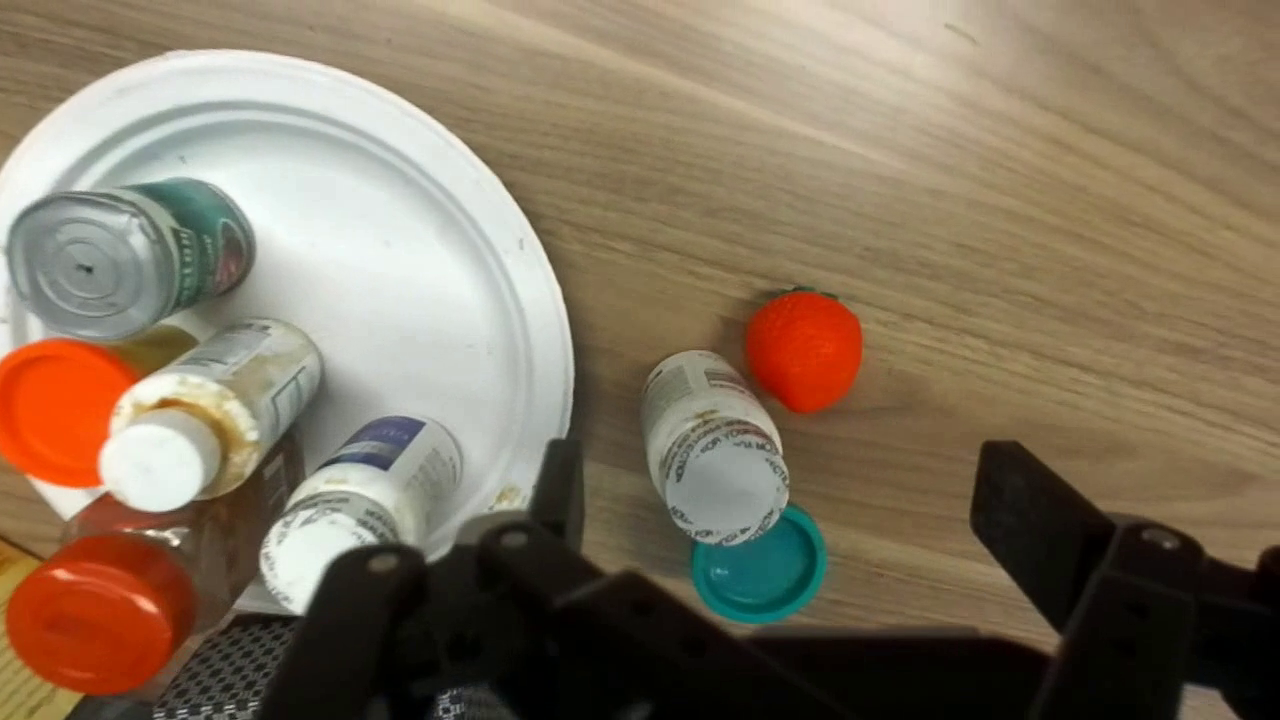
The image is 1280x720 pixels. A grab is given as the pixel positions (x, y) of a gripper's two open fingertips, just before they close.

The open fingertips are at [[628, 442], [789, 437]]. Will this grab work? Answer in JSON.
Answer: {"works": true}

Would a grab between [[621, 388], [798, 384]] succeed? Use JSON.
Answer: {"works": false, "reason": "slips"}

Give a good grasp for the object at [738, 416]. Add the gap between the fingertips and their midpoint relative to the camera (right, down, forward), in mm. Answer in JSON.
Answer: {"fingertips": [[622, 476], [799, 410]], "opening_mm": 66, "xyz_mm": [24, 28, 258]}

